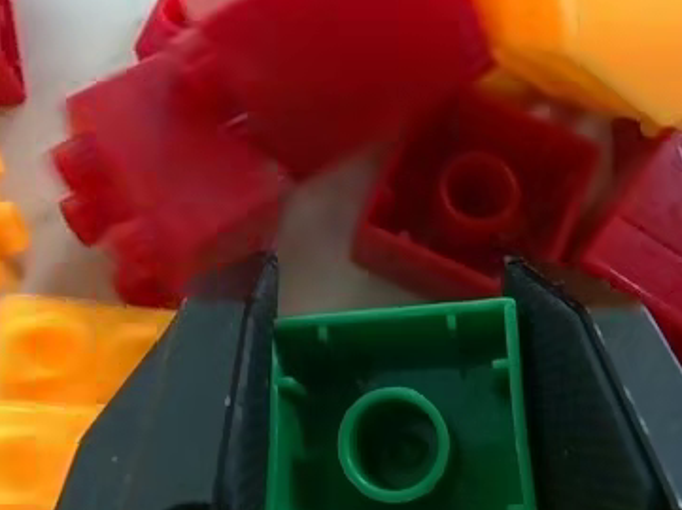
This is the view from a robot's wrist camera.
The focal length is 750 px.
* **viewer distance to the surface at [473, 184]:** 12 centimetres
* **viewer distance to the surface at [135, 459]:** 6 centimetres
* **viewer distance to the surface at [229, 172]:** 11 centimetres
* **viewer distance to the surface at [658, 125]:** 11 centimetres
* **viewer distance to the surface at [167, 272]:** 11 centimetres
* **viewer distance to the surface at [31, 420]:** 10 centimetres
